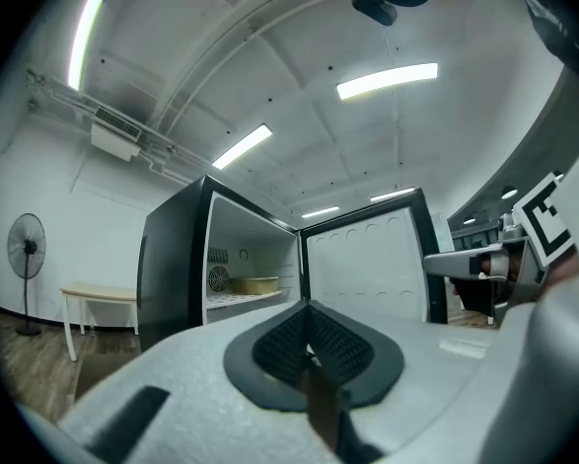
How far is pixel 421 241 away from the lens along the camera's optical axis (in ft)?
0.846

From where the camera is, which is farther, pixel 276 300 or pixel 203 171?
pixel 203 171

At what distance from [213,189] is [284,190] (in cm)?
463.1

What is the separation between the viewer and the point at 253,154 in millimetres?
3168

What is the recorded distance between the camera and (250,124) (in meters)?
2.397

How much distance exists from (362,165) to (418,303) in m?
4.183

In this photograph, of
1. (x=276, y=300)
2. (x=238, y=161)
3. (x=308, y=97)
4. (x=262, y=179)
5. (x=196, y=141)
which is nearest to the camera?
(x=276, y=300)

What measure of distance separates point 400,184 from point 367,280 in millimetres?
5470

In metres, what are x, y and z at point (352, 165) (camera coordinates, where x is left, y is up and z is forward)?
(-1.674, 1.796, 3.575)

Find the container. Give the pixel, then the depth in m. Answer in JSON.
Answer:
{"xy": [251, 286], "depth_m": 0.403}

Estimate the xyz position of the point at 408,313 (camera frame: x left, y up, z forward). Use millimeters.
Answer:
(-265, -186, 251)

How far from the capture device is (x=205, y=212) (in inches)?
8.94

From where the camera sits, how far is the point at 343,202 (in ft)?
17.165

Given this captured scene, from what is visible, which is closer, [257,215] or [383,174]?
[257,215]

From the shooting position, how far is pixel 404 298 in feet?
0.881

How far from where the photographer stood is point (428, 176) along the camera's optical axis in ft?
11.767

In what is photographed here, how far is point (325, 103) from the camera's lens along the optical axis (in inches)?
79.12

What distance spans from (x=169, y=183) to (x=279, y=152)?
8.268ft
